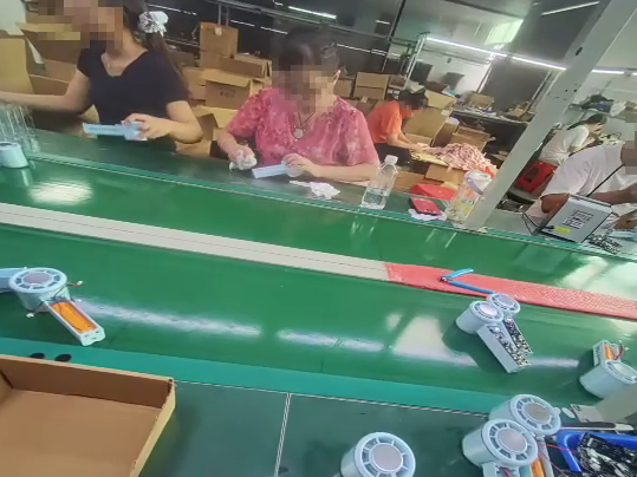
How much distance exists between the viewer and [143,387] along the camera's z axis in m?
0.346

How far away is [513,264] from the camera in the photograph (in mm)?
1361

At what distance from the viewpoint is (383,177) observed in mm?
1159

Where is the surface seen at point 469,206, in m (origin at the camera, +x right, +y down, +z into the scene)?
(0.436, -0.117, 1.094)

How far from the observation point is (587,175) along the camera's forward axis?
1.425m

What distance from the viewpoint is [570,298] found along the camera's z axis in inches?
31.51

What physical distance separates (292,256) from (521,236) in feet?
2.381

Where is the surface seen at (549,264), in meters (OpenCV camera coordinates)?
(0.783, 0.121, 1.241)

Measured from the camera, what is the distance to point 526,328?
0.749 m

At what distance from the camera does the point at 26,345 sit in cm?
43.5

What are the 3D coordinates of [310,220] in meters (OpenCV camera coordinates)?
(-0.029, -0.083, 1.422)

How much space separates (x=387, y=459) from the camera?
0.303 m

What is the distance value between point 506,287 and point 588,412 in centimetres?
36.0

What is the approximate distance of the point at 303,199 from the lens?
109.8 cm
